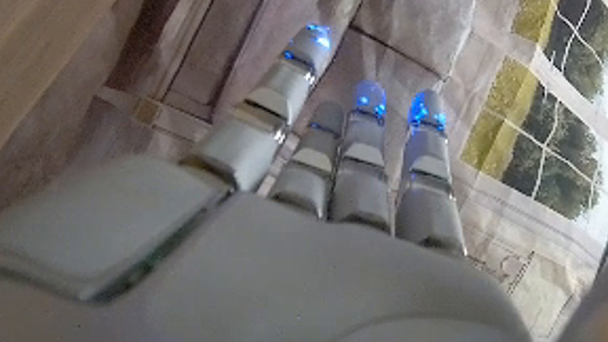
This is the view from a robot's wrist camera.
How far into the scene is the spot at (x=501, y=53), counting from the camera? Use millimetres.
About 599 mm
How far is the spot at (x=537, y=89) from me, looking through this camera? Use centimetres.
About 61.5 cm
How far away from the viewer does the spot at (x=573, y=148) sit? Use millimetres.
About 652 mm
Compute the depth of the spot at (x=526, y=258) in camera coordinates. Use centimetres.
About 63.8 cm
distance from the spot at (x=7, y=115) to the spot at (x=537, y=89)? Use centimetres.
About 61.1 cm
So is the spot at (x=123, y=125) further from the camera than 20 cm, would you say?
Yes
